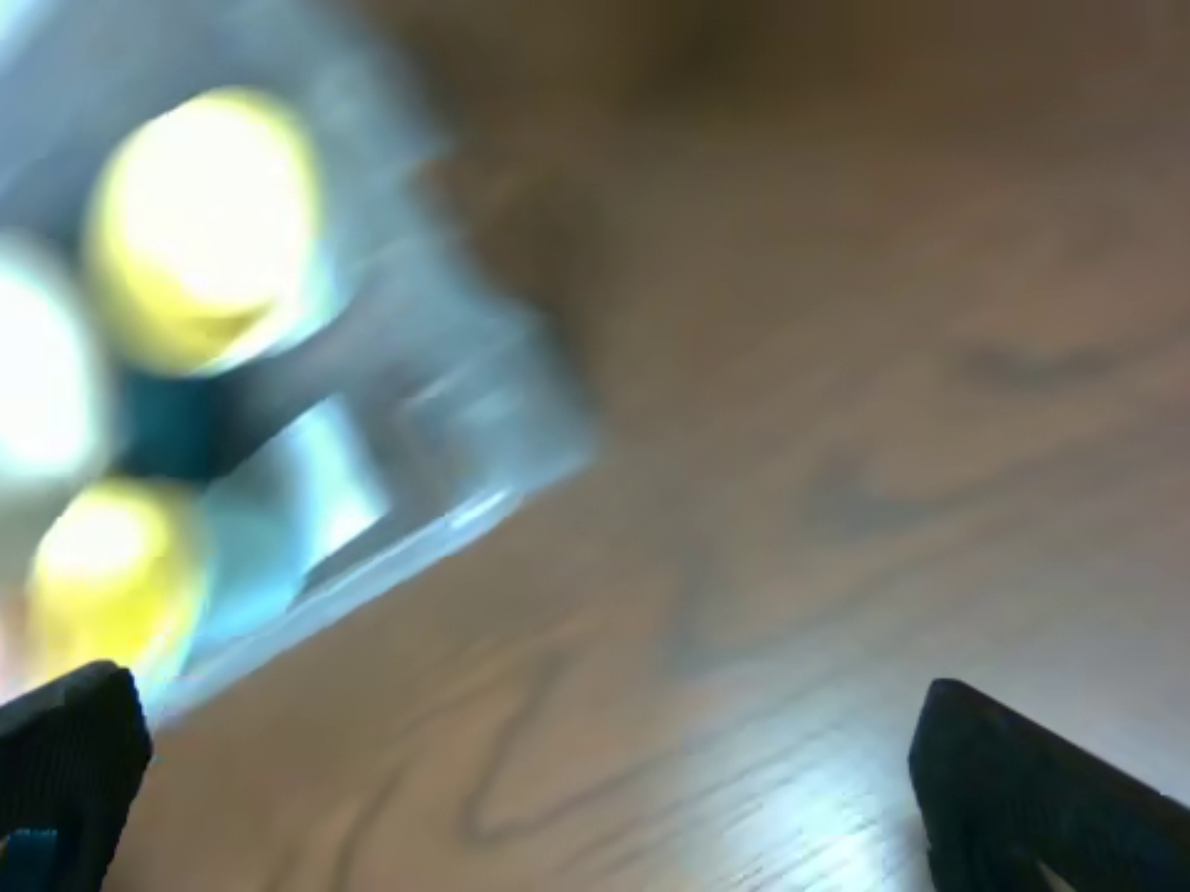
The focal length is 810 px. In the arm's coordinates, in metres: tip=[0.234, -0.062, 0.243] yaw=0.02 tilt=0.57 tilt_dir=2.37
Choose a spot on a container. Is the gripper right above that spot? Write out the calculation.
Container: pixel (428, 383)
Where the gripper would land: (778, 513)
Gap right in the picture ~ -0.164 m
Gap up in the picture ~ 0.055 m
Picture right, in the arm's axes = (cos(yaw), sin(yaw)) = (cos(0.02), sin(0.02)) = (1.000, 0.020)
Picture up, in the arm's axes = (-sin(yaw), cos(yaw)) = (-0.020, 1.000)
Move = gap right * picture right + gap up * picture up = -0.164 * (1.000, 0.020) + 0.055 * (-0.020, 1.000) = (-0.165, 0.052) m
Goal = tip + move = (0.234, -0.062) + (-0.165, 0.052) = (0.069, -0.010) m
Distance to move = sqrt((-0.165)**2 + 0.052**2) = 0.173 m
Lined up (within 0.02 m)? 0.173 >= 0.02, so no
